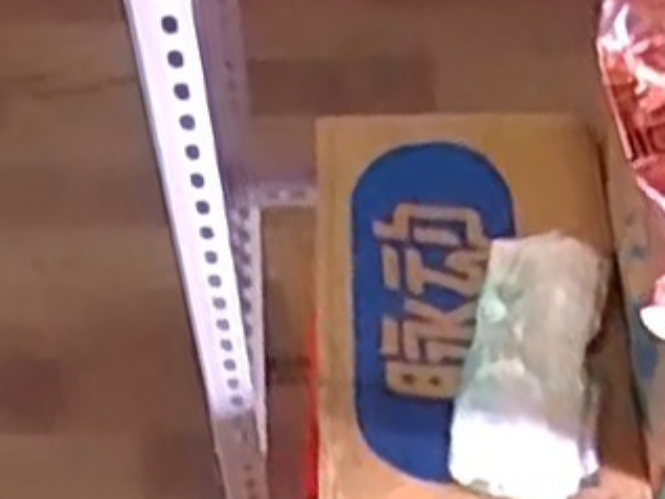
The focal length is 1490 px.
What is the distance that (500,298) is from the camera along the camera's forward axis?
42.55 inches

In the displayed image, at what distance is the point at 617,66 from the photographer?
94.9 centimetres

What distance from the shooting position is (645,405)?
3.352 ft

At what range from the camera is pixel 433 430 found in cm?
104.1

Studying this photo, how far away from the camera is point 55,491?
1.519 metres

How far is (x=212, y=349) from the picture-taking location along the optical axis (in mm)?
1010

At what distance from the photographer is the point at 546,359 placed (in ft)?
3.479

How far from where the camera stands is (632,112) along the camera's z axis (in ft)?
3.103

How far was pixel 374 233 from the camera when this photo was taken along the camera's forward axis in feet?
3.755

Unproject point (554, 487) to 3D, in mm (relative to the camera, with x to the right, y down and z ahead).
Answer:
(150, 161, 999)

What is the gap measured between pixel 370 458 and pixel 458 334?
124 mm

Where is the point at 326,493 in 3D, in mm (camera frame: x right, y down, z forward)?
(-4, 168, 1022)

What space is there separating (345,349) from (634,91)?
288mm

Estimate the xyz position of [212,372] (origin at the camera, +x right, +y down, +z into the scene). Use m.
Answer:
(-0.083, 0.086, 1.040)
